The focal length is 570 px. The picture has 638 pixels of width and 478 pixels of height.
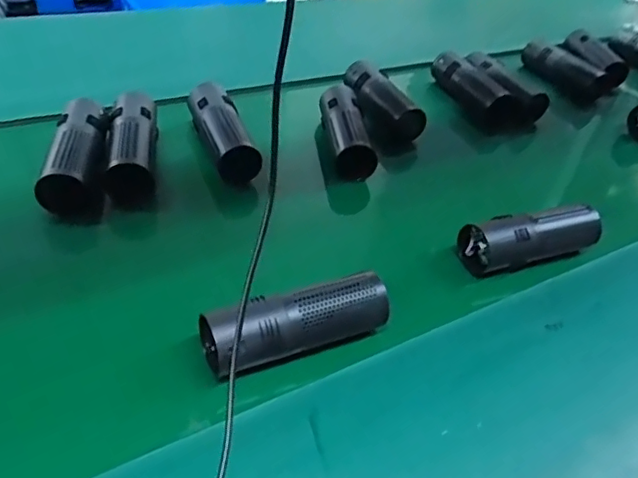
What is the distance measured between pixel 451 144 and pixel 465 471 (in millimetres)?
703

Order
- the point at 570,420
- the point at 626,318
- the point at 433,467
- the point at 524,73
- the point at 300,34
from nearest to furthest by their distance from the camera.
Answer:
1. the point at 433,467
2. the point at 570,420
3. the point at 626,318
4. the point at 524,73
5. the point at 300,34

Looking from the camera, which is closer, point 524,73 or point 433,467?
point 433,467

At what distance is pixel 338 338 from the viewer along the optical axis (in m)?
0.513

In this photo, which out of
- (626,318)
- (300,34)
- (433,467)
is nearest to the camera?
(433,467)

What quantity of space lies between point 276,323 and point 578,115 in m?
0.868

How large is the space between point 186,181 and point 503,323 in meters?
0.437

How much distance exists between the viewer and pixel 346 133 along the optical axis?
2.440 feet

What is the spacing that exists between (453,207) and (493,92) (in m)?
0.243

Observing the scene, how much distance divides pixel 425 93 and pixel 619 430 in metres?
0.710

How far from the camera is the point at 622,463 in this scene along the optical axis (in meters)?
0.465

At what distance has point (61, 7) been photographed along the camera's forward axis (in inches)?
66.82

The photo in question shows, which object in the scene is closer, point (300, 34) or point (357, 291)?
point (357, 291)

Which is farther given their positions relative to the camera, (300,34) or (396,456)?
(300,34)

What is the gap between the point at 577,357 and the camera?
1.753 ft

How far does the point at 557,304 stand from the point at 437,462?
0.737ft

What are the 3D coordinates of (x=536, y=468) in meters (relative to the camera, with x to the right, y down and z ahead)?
(0.170, 0.180, 0.451)

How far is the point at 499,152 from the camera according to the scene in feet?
3.274

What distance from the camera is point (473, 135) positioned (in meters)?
0.991

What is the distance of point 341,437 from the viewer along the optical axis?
0.450 m

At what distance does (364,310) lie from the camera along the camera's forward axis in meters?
0.523

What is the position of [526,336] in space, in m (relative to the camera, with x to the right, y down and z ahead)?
(0.198, 0.093, 0.548)

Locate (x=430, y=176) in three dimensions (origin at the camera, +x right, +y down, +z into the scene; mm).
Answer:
(215, -120, 1107)
